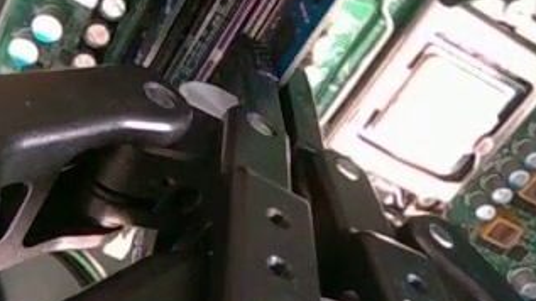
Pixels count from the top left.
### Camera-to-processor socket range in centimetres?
About 18.4 centimeters

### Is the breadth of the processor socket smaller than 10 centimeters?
Yes

